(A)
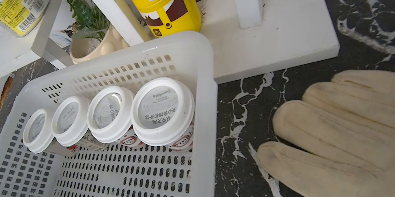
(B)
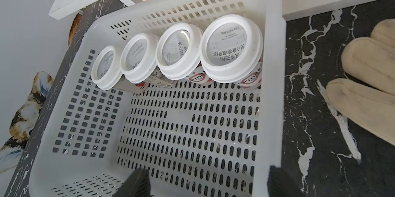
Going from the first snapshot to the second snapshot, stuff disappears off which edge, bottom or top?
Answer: top
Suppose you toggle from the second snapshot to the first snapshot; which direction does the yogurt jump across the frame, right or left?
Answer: left
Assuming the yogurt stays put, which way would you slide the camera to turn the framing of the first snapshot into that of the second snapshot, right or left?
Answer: left
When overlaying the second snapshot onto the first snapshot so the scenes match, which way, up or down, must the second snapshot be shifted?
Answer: down
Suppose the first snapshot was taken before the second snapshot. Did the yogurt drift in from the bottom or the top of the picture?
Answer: the bottom
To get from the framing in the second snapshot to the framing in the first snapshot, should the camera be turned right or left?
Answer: right
